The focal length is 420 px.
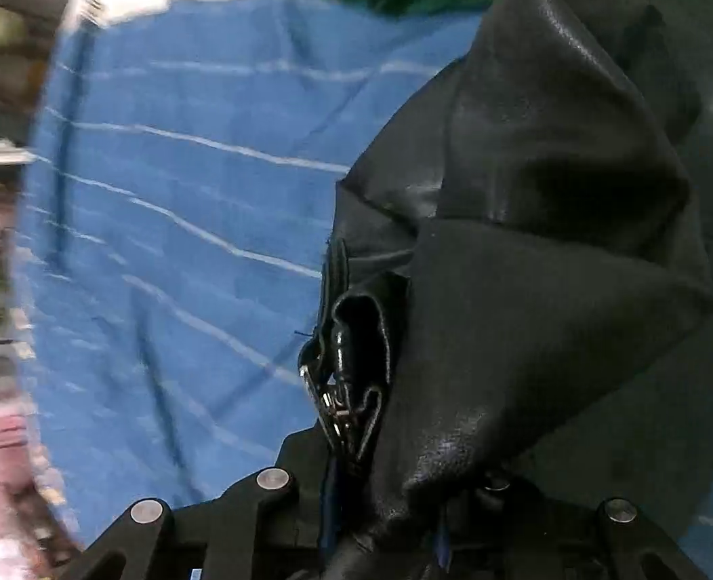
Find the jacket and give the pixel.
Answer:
(553, 238)

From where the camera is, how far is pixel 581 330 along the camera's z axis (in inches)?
2.37

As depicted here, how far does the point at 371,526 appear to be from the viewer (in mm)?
80

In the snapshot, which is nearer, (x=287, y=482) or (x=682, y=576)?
(x=682, y=576)

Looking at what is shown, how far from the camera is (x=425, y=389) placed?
0.255 ft

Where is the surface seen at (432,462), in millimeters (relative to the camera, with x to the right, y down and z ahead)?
(13, 31, 70)

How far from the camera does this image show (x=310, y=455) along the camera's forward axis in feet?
0.287

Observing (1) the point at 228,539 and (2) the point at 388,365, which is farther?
(2) the point at 388,365

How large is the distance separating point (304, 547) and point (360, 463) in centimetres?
2.6

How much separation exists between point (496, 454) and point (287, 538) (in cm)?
4.1

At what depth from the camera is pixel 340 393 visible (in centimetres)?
9.1

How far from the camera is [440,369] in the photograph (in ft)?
0.252

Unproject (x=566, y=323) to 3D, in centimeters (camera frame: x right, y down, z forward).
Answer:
(3.4, 0.5, 6.2)

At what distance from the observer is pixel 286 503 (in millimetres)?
73

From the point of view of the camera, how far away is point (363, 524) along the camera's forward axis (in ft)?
0.267

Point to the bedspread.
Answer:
[167,238]
